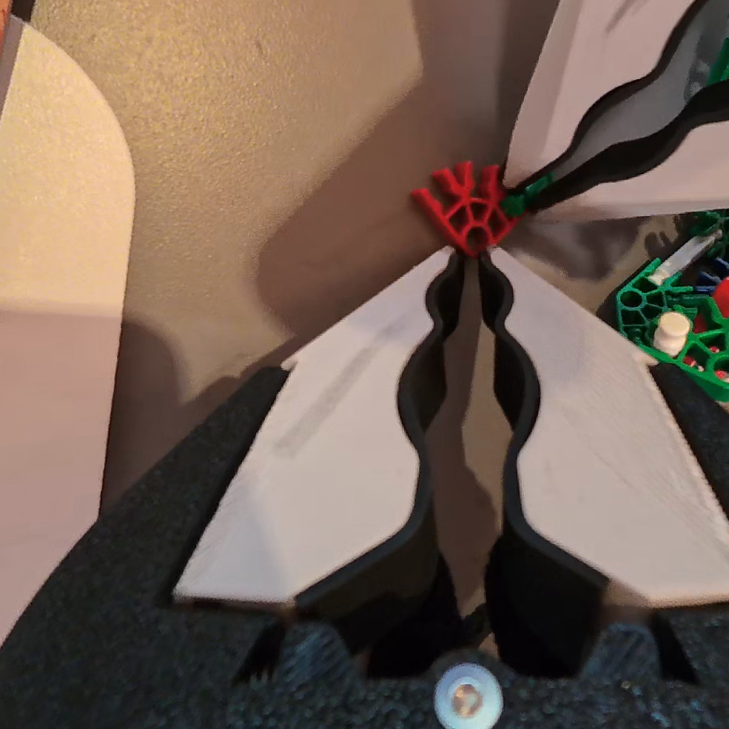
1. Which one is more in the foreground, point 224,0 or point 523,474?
Point 523,474
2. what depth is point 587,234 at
Approx. 16.4 cm
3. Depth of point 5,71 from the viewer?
Approx. 11.1 cm
